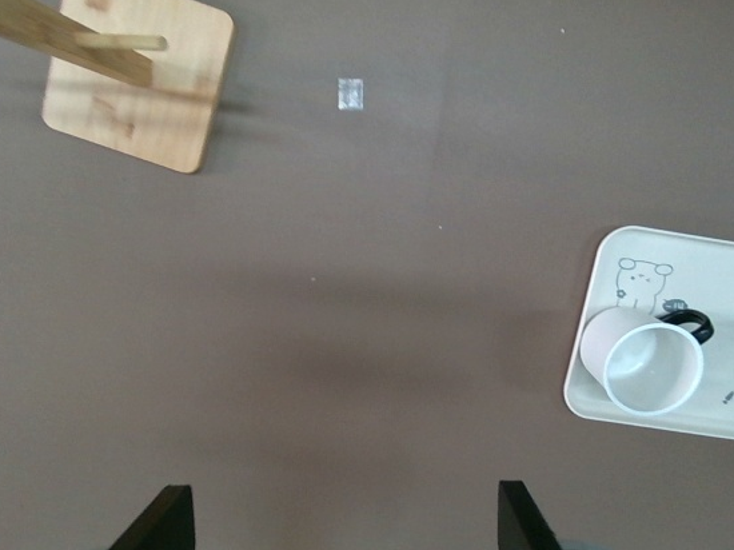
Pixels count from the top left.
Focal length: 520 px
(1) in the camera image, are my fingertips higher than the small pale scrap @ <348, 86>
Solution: No.
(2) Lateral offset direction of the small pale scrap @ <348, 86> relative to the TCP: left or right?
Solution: I'd say left.
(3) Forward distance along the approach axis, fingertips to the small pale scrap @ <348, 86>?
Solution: Approx. 374 mm.
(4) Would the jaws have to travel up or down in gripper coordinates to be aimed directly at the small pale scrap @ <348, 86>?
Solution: The gripper should go up.
